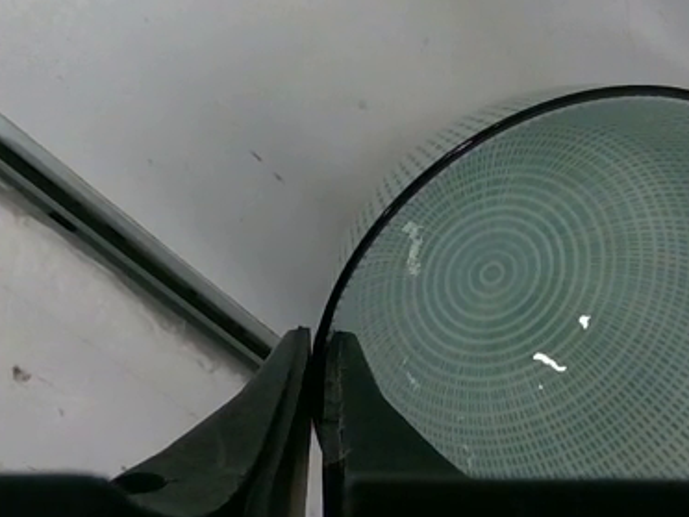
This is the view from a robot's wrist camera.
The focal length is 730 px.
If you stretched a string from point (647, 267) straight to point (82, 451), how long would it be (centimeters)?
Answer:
about 15.9 centimetres
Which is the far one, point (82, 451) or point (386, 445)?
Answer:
point (82, 451)
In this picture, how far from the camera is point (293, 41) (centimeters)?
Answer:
about 16.7 centimetres
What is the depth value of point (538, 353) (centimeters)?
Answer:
about 20.0 centimetres
